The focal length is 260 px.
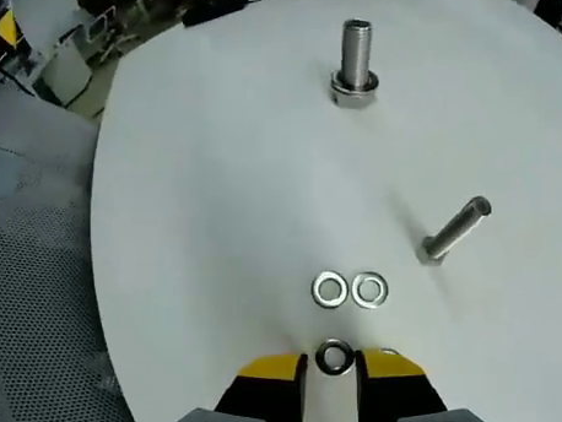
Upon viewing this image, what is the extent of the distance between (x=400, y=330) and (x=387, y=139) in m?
0.121

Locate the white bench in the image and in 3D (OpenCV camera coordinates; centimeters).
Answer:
[214, 162], at (-4.7, -3.4, 17.7)

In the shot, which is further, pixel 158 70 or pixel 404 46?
pixel 158 70

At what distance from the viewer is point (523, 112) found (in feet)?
0.516

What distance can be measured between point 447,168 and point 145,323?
0.712 ft

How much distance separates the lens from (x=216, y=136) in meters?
0.188

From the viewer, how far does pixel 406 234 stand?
13.0 cm

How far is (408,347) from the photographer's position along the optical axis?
105mm

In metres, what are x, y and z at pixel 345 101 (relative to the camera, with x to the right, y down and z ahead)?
(0.044, -0.082, 0.175)

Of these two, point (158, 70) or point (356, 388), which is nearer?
point (356, 388)

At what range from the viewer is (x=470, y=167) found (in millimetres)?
141

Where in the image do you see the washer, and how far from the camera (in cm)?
(334,358), 11.0 cm

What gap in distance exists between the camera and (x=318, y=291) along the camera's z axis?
0.127m

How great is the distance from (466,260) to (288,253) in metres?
0.102

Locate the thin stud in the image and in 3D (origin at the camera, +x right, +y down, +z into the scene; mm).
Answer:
[455, 230], at (70, 6, 88)

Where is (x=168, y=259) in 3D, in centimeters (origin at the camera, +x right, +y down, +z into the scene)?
(-7.1, 2.8, 15.1)

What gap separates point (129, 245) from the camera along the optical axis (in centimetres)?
16.2

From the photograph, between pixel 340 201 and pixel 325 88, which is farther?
pixel 325 88

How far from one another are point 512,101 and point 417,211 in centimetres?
18.9

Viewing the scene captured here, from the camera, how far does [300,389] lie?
7.1 cm
